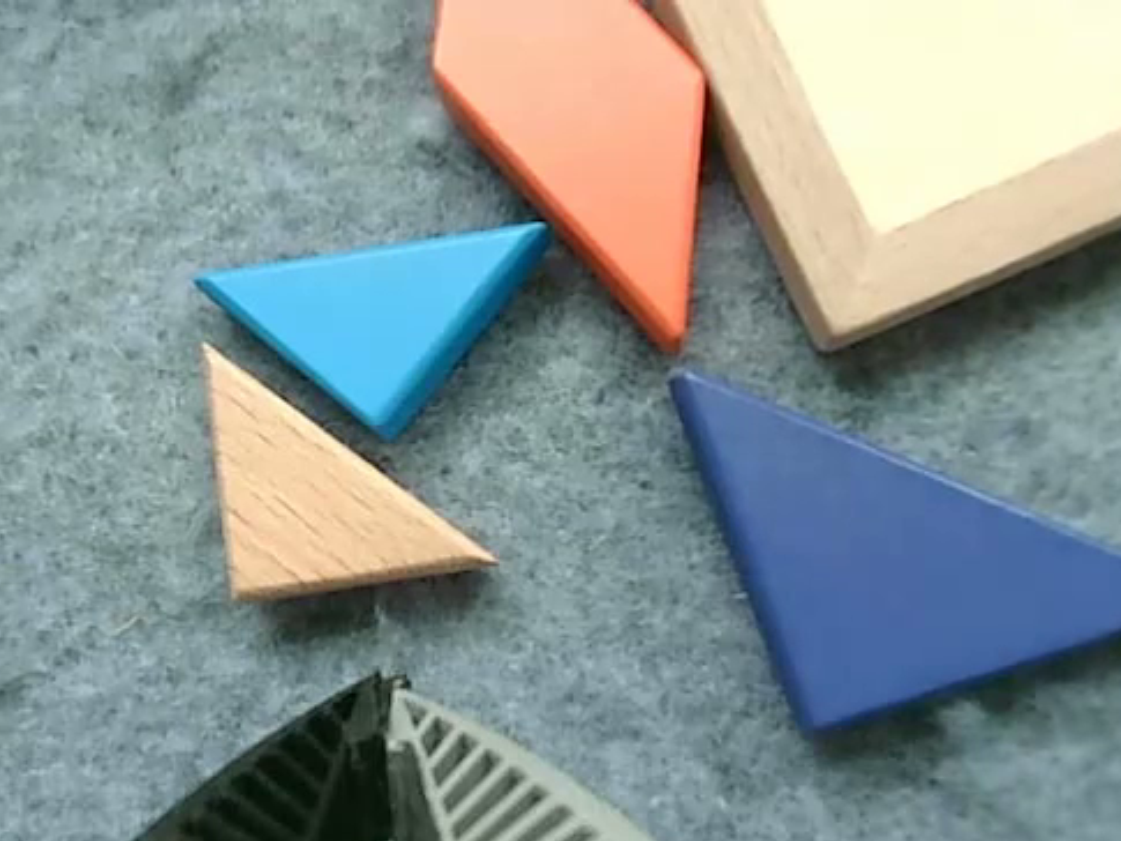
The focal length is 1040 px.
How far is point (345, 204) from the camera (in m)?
0.15
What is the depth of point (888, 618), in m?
0.12
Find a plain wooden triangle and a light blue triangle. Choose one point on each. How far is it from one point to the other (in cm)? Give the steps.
Plain wooden triangle: pixel (310, 495), depth ≈ 13.3 cm
Light blue triangle: pixel (377, 313), depth ≈ 13.4 cm
Offset in the image plane ≈ 2.5 cm
Depth offset = 13.4 - 13.3 = 0.1 cm
Total distance = sqrt(offset in the image plane^2 + depth offset^2) = sqrt(2.5^2 + 0.1^2) = 2.5 cm
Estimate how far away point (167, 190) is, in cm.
15.1
